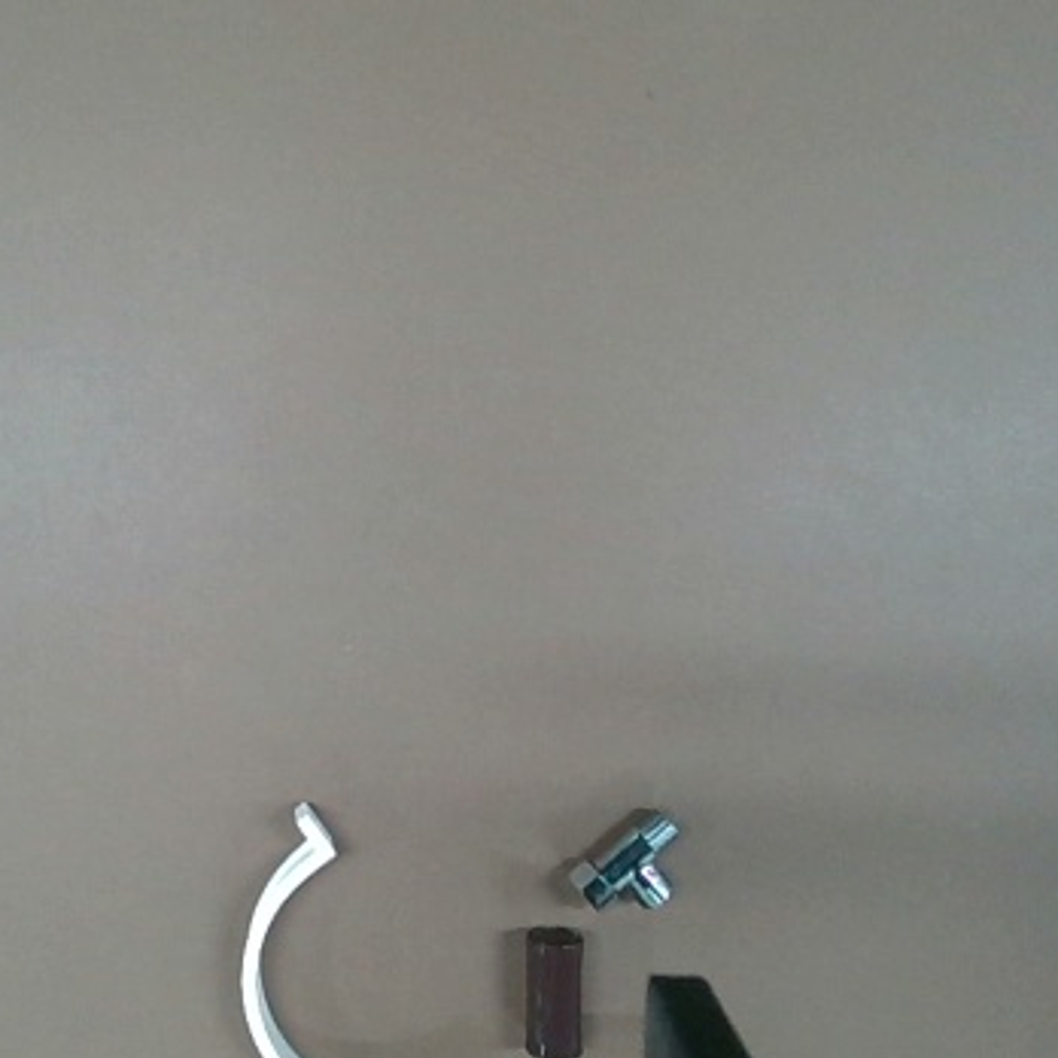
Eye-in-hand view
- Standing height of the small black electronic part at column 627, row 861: 0.7 inches.
